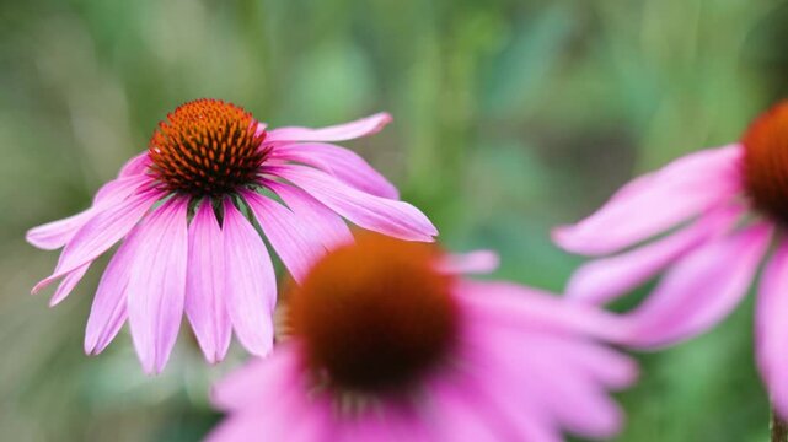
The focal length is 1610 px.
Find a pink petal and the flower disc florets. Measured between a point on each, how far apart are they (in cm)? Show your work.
Pink petal: at (657, 201), depth ≈ 32.2 cm
Flower disc florets: at (375, 316), depth ≈ 30.1 cm
Difference across the image ≈ 6.0 cm
Depth difference = 32.2 - 30.1 = 2.1 cm
Straight-line distance = sqrt(difference across the image^2 + depth difference^2) = sqrt(6.0^2 + 2.1^2) = 6.4 cm
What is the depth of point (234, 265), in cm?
30.1
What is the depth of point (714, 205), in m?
0.324
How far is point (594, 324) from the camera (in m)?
0.263
